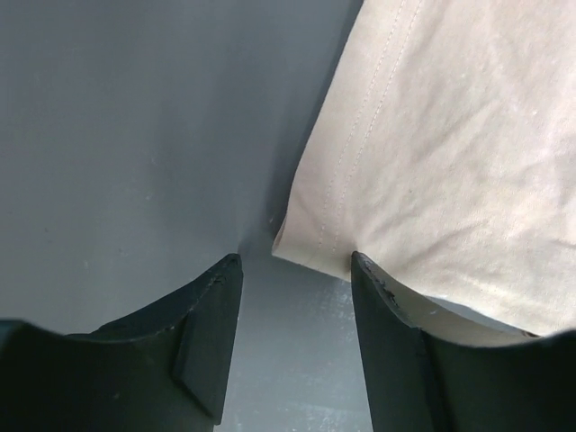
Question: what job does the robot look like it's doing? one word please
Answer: folding

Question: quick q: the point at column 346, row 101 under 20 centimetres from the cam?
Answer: Yes

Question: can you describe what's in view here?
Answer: a pale piece of cloth with stitching along its edge lies on a plain grey surface, filling much of the right side. two dark gripper fingers reach in from the bottom, with one of them right by the cloth's corner.

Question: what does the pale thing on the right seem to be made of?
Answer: soft woven or knit fabric

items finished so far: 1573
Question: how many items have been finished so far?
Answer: 1573 items

